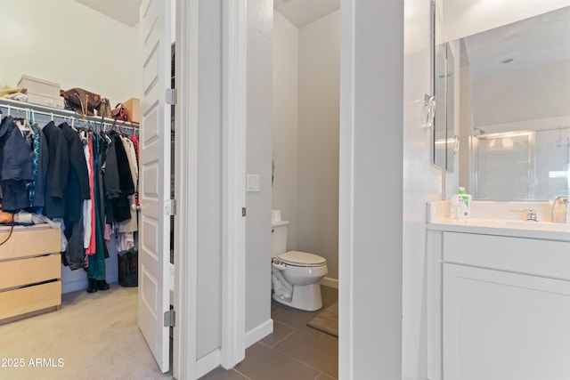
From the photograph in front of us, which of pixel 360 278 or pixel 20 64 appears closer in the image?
pixel 360 278

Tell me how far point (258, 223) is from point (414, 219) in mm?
1022

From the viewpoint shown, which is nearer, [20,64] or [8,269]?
[8,269]

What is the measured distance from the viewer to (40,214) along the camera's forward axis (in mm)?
2135

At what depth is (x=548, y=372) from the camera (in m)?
0.99

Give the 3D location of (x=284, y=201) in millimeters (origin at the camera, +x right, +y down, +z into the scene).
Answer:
(-5, 131, 2879)

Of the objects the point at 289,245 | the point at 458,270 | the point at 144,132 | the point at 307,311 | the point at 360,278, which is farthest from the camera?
the point at 289,245

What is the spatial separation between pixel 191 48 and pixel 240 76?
29cm

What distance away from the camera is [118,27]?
3.00 m

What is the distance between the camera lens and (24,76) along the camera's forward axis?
2.13 metres

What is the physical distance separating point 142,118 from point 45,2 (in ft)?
6.66

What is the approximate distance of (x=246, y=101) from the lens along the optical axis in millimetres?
1593

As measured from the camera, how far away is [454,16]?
1.76 m

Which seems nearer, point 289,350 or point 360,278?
point 360,278

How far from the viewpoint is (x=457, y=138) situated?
5.73ft

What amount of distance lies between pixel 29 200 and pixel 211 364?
6.48 feet

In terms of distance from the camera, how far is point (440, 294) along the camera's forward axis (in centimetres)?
121

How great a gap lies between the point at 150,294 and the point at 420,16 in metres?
2.02

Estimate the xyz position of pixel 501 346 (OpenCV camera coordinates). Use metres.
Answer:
(0.91, 0.66, 1.07)

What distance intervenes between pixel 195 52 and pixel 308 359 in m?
1.85

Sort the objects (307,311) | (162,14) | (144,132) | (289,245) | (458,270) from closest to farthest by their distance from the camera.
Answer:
(458,270), (162,14), (144,132), (307,311), (289,245)

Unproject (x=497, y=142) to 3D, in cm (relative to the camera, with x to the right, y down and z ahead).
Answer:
(134, -30, 161)

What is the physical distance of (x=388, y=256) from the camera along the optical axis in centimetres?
79
